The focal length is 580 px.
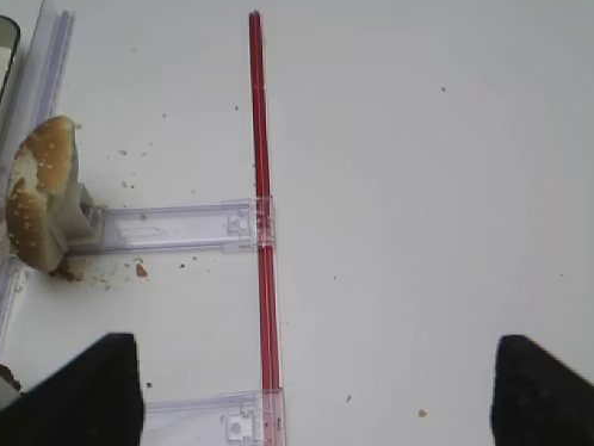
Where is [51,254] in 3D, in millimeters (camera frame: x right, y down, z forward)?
(-143, 18, 347)

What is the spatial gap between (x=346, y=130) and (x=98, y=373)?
1.224 feet

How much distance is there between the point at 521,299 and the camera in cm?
37.3

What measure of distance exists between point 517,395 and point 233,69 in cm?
42.5

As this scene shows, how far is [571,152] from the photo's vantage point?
1.457 feet

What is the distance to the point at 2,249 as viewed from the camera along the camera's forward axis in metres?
0.389

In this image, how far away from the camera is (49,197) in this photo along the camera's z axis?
1.044 ft

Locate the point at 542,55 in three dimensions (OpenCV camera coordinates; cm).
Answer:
(21.5, -14.7, 50.4)

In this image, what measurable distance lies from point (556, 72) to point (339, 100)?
0.192 meters

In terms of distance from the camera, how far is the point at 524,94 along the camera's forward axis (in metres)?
0.478

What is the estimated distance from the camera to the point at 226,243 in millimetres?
394

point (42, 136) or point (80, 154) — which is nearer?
point (42, 136)

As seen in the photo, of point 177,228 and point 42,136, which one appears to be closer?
point 42,136

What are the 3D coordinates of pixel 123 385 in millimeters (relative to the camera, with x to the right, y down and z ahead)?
(-32, 30, 110)

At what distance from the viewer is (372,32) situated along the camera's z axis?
0.517 m

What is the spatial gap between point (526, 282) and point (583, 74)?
0.724 ft

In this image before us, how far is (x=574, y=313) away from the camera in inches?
14.51

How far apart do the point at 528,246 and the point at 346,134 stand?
15.7 cm

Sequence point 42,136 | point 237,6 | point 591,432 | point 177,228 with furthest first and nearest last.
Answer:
1. point 237,6
2. point 177,228
3. point 42,136
4. point 591,432

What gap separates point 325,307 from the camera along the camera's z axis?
369mm

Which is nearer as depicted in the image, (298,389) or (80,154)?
(298,389)

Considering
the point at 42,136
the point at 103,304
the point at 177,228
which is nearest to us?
the point at 42,136

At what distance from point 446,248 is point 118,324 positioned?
218 mm
